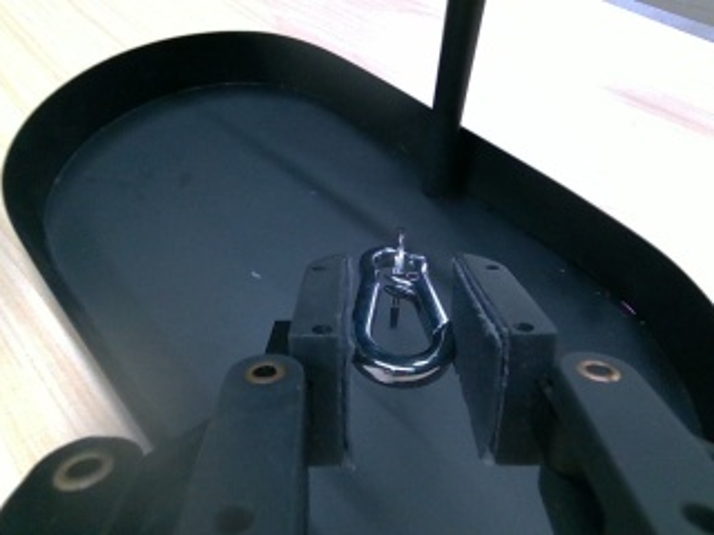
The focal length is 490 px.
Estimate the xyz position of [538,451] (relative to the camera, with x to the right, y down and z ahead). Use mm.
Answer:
(30, 30, 79)

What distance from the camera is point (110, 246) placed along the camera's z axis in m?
0.199

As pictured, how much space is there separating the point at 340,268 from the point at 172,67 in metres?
0.205

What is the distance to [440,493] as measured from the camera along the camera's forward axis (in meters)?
0.142

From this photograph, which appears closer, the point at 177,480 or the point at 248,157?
the point at 177,480

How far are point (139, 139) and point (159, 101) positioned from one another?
3.1cm

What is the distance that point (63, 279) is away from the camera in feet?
0.620

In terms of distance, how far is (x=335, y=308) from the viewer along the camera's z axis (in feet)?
0.274

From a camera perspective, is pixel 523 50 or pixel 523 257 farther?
pixel 523 50

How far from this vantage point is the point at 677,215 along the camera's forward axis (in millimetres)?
212

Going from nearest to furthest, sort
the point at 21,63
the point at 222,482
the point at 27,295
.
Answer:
the point at 222,482 → the point at 27,295 → the point at 21,63

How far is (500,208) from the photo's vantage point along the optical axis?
203 mm

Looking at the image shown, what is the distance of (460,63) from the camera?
0.167 meters

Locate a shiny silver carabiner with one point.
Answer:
(398, 319)

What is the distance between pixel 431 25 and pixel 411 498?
281 mm

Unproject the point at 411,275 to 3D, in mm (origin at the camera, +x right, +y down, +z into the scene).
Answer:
(14, 2, 128)

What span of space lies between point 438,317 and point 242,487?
71 mm

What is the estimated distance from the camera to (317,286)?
0.302 ft
